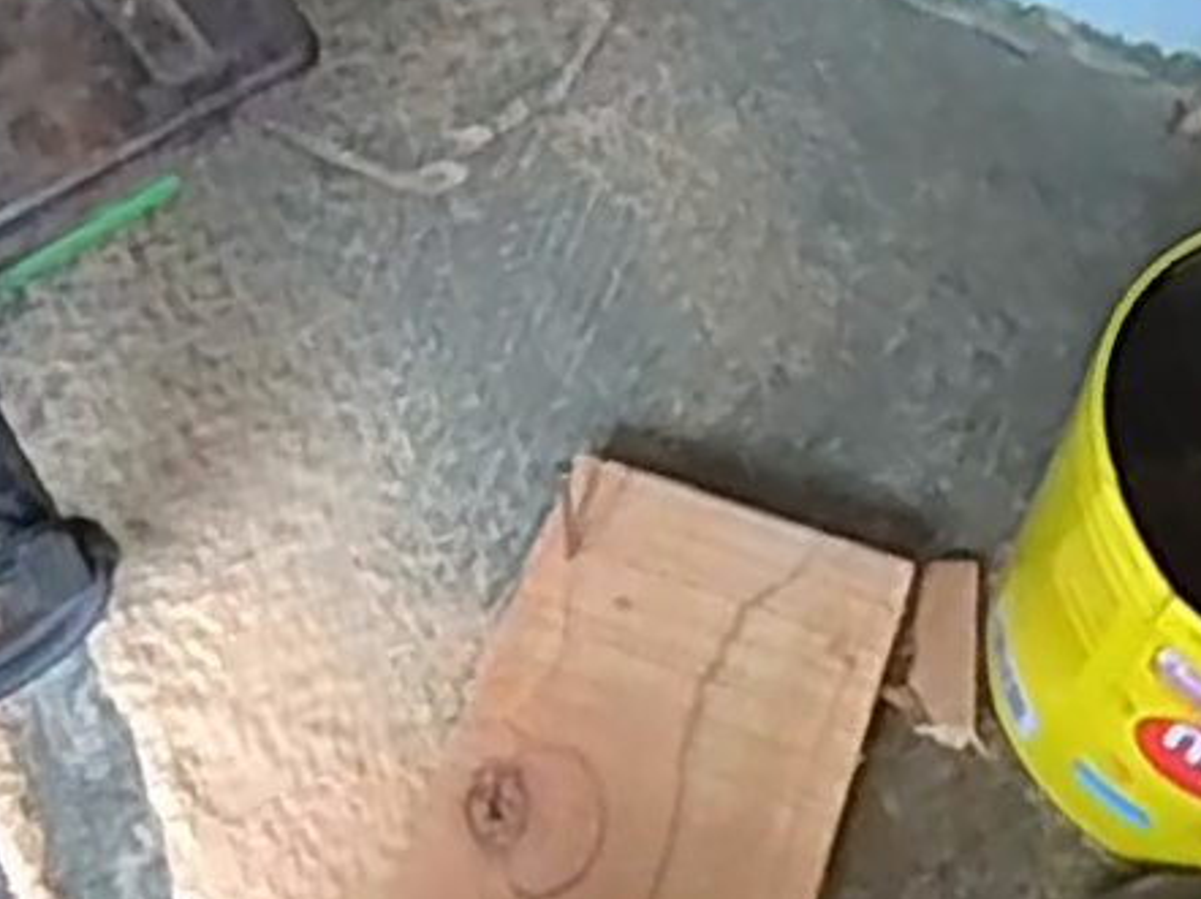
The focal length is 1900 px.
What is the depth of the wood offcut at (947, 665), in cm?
63.0
